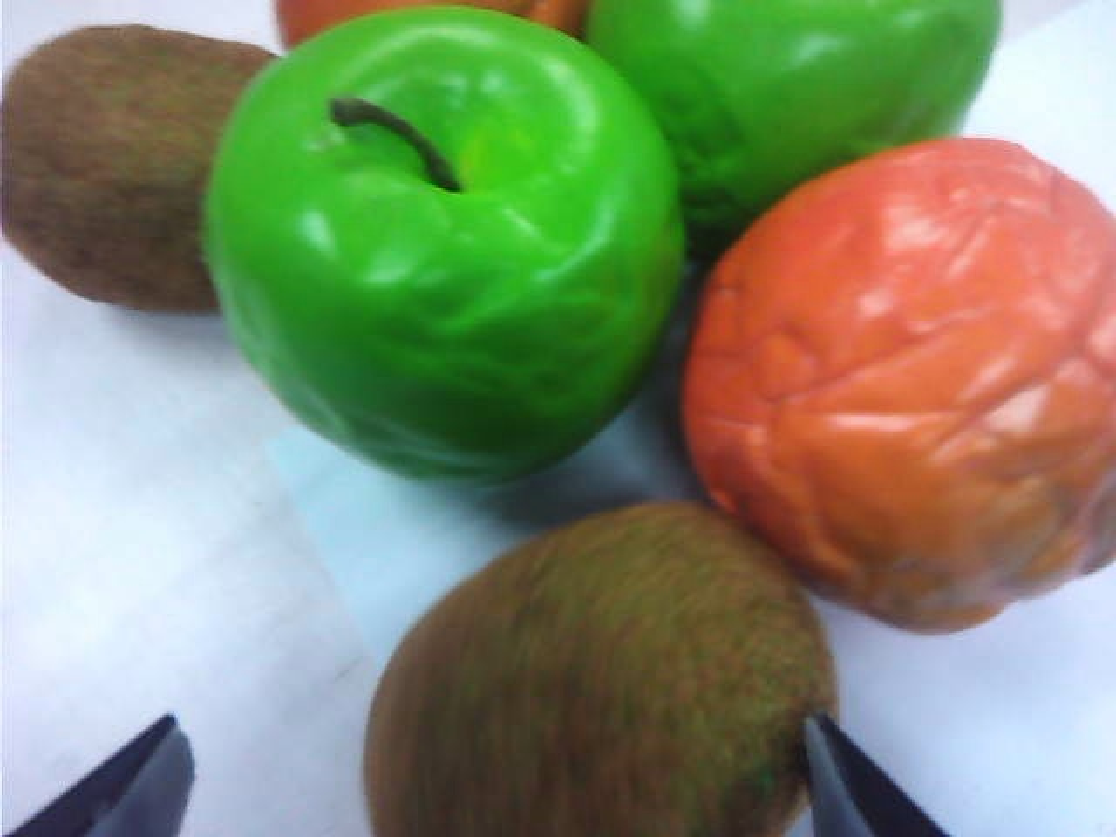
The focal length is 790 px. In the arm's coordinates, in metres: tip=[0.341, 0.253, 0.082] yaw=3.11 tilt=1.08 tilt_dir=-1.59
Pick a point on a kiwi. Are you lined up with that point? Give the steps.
Kiwi: pixel (621, 680)
Where the gripper would land, going straight down: (496, 728)
Gap right in the picture ~ 0.016 m
Gap up in the picture ~ 0.006 m
Picture right, in the arm's axes = (cos(yaw), sin(yaw)) = (cos(3.11), sin(3.11)) = (-1.000, 0.032)
Picture up, in the arm's axes = (-sin(yaw), cos(yaw)) = (-0.032, -1.000)
Move = gap right * picture right + gap up * picture up = 0.016 * (-1.000, 0.032) + 0.006 * (-0.032, -1.000) = (-0.016, -0.005) m
New position = tip + move = (0.341, 0.253) + (-0.016, -0.005) = (0.325, 0.248) m
Length of the move = sqrt((-0.016)**2 + (-0.005)**2) = 0.017 m
Lined up (within 0.02 m)? 0.017 < 0.02, so yes
